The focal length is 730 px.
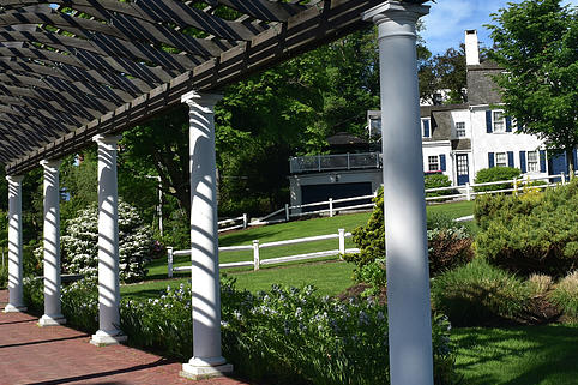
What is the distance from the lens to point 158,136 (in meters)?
30.8

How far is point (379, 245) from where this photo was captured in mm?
14448

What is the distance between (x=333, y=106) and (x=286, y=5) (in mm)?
51141

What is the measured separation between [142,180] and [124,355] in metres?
26.2

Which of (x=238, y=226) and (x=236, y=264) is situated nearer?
(x=236, y=264)

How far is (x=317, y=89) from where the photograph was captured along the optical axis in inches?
1392

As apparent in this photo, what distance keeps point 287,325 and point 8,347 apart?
6351 millimetres

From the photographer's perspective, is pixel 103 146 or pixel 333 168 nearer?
pixel 103 146

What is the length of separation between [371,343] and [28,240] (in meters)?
36.5

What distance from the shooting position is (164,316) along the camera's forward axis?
11.2m

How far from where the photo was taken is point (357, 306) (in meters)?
8.35

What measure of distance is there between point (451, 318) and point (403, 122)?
5568mm

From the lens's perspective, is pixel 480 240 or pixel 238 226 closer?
pixel 480 240

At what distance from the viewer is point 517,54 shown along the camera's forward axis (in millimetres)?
35260

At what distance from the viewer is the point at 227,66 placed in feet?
27.3

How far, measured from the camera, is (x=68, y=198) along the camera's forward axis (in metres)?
38.1

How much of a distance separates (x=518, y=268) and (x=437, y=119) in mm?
41385

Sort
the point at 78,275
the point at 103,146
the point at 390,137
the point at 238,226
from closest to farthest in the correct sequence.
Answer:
the point at 390,137 < the point at 103,146 < the point at 78,275 < the point at 238,226

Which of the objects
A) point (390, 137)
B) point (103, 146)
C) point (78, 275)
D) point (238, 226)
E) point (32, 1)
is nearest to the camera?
point (390, 137)

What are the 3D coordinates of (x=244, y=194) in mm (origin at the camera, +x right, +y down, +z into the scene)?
(-2862, 135, 46501)

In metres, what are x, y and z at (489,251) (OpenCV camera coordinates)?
(3.19, 0.93, 11.81)

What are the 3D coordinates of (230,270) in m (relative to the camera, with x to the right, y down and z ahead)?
(-1.84, 2.44, 23.21)

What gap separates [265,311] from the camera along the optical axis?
926 centimetres
